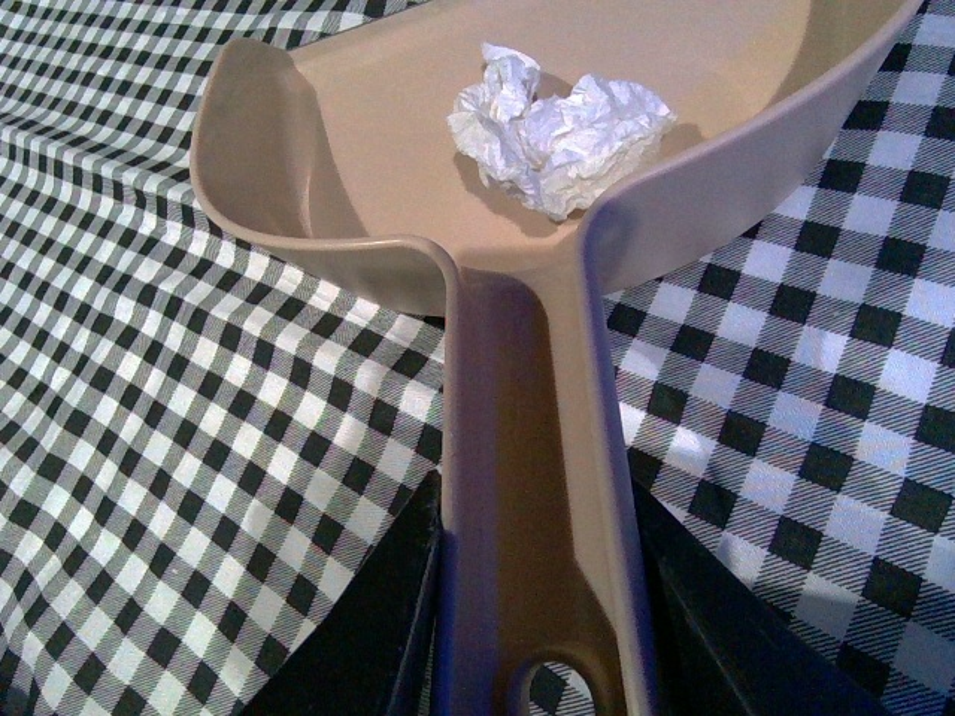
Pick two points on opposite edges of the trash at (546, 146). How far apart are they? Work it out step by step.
Actual size ≈ 3.9 cm
Edges: (520, 199), (581, 78)
Size in pixels = √((581 - 520)² + (199 - 78)²) = 136 px
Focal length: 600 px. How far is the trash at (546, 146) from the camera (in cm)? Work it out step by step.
Distance from the camera = focal length · actual size / size in pixels = 600 · 3.9 / 136 = 17.2 cm
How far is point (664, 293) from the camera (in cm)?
17.6
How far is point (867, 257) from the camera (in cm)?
16.0
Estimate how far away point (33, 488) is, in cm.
24.9
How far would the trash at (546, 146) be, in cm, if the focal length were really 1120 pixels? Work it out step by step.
Distance from the camera = focal length · actual size / size in pixels = 1120 · 3.9 / 136 = 32.1 cm
